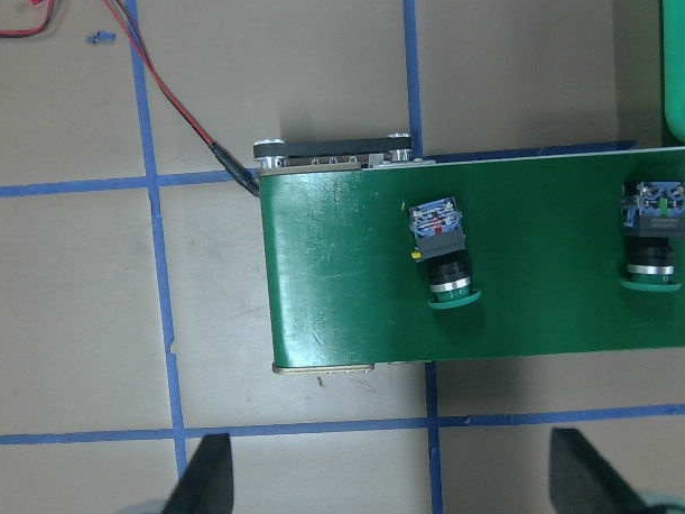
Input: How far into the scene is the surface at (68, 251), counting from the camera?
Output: 48.4 cm from the camera.
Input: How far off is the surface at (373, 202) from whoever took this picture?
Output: It's about 39.1 cm away.
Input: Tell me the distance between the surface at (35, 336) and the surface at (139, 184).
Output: About 17.9 cm.
